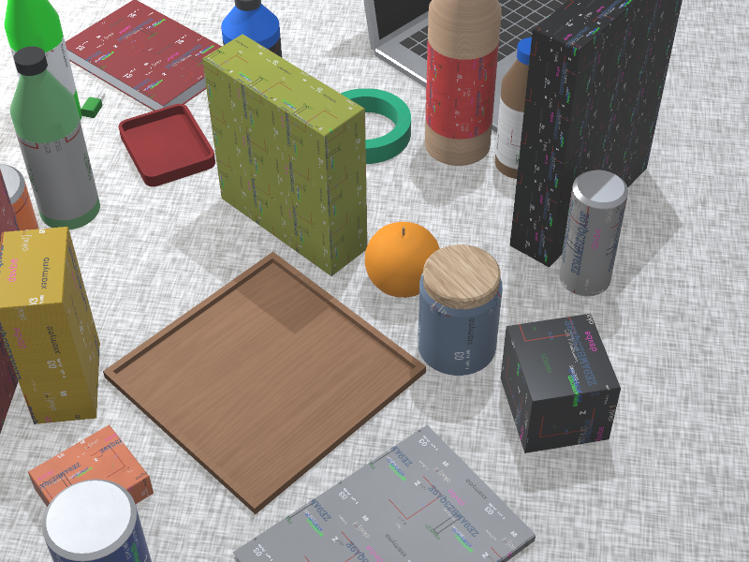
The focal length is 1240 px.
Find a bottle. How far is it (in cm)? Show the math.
Position in the image: (52, 144)
Edges: (20, 145), (82, 130)
Apparent size = √((82 - 20)² + (145 - 130)²) = 64 px
Physical size ≈ 6.4 cm
Depth = focal length · physical size / apparent size = 1240 · 6.4 / 64 = 124.0 cm
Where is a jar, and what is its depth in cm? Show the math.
Position in the image: (459, 309)
Edges: (457, 375), (462, 245)
Apparent size = √((462 - 457)² + (375 - 245)²) = 130 px
Physical size ≈ 12.8 cm
Depth = focal length · physical size / apparent size = 1240 · 12.8 / 130 = 122.1 cm
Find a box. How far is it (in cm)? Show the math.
Position in the image: (288, 152)
Edges: (207, 92), (366, 205)
Apparent size = √((366 - 207)² + (205 - 92)²) = 195 px
Physical size ≈ 19.9 cm
Depth = focal length · physical size / apparent size = 1240 · 19.9 / 195 = 126.5 cm
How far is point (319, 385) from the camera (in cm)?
119.1
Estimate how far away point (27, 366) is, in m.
1.103
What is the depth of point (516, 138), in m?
1.345
